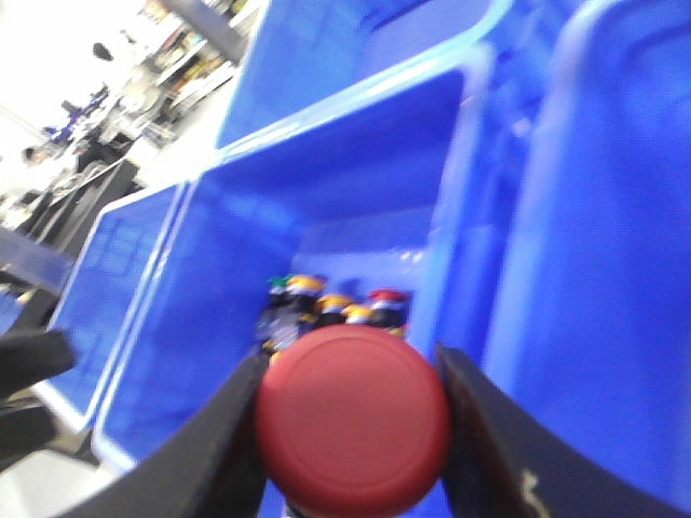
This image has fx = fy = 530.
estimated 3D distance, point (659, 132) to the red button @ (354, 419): 28.6 cm.
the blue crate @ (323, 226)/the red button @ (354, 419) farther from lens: The blue crate.
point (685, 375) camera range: 30.5 cm.
